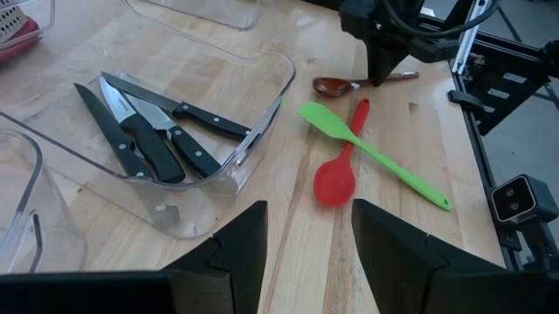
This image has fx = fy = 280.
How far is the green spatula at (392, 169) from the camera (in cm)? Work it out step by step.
True size ~ 19.8 cm
Opposite edges: (303, 104), (450, 211)
Apparent size = sqrt((450 - 303)**2 + (211 - 104)**2) = 182 px
Depth = focal length * true size / apparent size = 280 * 19.8 / 182 = 30.5 cm
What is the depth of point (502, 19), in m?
2.917
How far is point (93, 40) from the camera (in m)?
0.376
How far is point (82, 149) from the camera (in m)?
0.271
